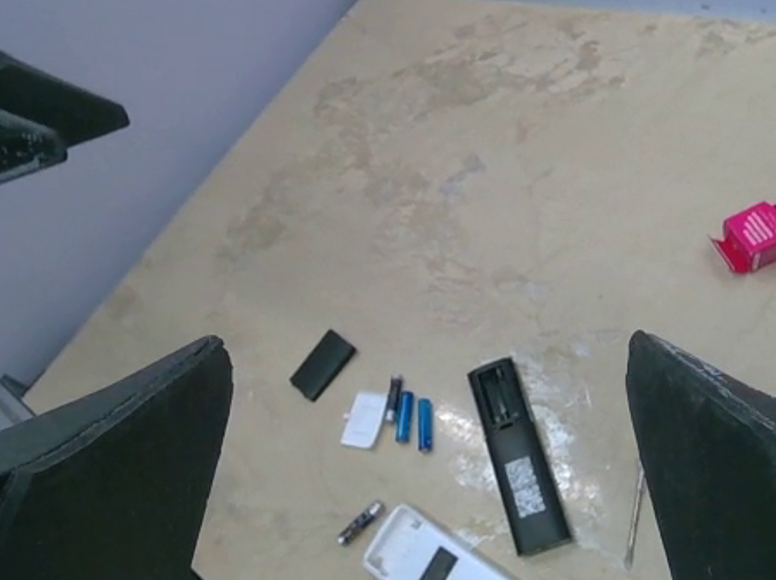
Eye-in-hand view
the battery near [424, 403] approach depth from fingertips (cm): 19.3
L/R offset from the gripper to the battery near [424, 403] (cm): left by 0.5
